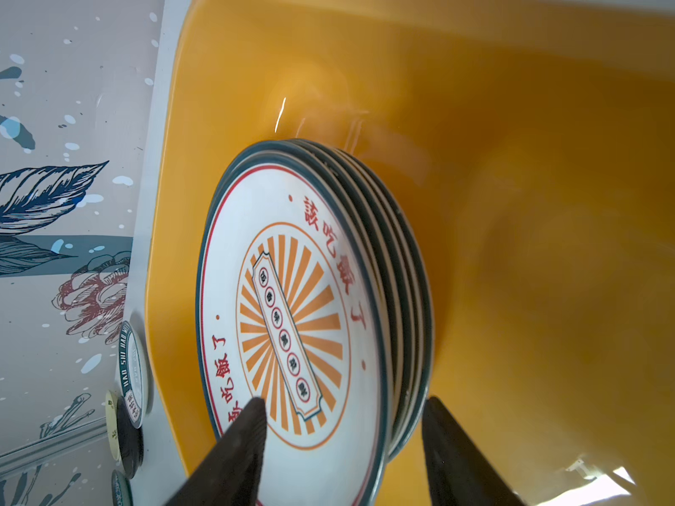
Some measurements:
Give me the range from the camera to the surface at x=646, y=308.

8.6 cm

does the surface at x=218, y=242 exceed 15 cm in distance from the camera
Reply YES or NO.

YES

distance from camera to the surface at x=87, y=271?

56.3 cm

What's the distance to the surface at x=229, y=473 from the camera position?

6.7 cm

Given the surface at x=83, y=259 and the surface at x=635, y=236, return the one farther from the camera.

The surface at x=83, y=259

